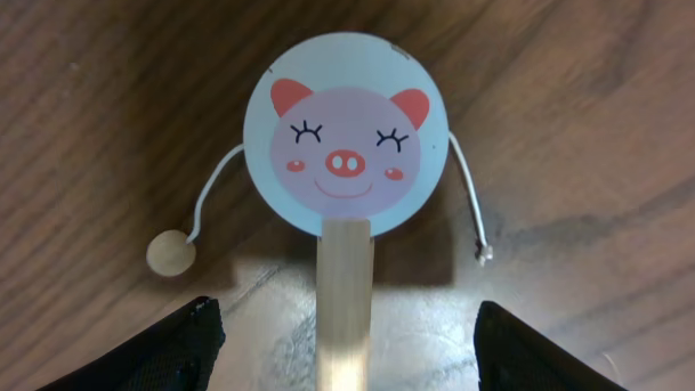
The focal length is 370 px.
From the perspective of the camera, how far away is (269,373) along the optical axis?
0.372 feet

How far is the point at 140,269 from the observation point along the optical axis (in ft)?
0.35

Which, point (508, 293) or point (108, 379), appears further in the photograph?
point (508, 293)

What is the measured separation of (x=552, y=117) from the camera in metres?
0.10

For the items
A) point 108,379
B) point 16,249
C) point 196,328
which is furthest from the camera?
point 16,249

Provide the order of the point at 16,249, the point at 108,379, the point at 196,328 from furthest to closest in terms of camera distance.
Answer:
1. the point at 16,249
2. the point at 196,328
3. the point at 108,379

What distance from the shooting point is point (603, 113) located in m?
0.10

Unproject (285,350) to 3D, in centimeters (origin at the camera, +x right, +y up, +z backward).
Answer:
(-1.9, -4.7, -11.2)

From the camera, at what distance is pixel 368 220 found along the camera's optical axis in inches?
3.62

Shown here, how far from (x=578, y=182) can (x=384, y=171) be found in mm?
56

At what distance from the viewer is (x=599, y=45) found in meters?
0.09

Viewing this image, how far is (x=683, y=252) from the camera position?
10.6 cm

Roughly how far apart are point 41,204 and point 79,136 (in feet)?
0.08

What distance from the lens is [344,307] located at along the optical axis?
9.3 centimetres

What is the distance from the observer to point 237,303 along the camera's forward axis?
108 millimetres

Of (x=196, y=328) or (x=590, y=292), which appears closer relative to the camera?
(x=196, y=328)

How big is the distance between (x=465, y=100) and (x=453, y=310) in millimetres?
60

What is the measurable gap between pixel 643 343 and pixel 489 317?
0.06m

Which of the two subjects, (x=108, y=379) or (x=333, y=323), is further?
(x=333, y=323)

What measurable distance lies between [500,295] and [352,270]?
0.05m

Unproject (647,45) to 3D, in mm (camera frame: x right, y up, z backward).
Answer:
(76, 38, -94)

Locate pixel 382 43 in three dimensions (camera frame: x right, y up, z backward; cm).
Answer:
(0.8, 3.5, -8.6)
